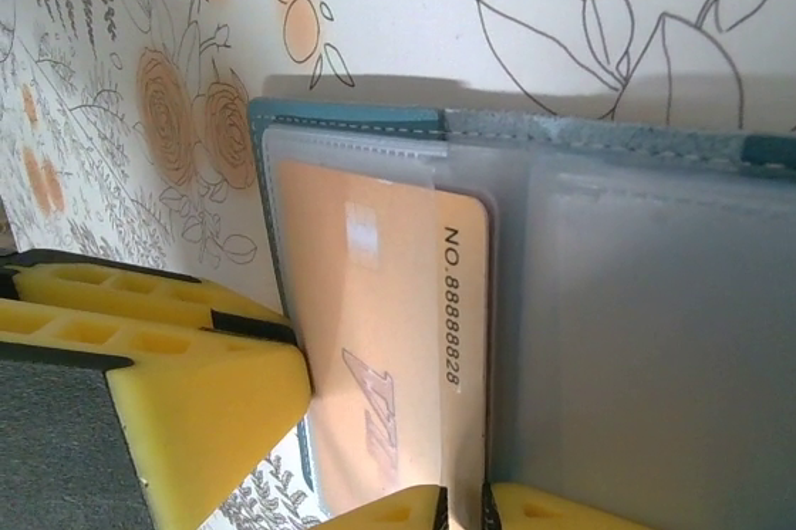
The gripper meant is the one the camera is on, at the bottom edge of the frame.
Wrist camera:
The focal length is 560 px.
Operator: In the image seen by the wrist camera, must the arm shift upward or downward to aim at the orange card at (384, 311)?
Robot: up
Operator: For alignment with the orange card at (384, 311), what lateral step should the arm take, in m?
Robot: 0.014 metres left
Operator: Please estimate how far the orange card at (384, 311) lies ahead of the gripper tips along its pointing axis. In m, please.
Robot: 0.018 metres
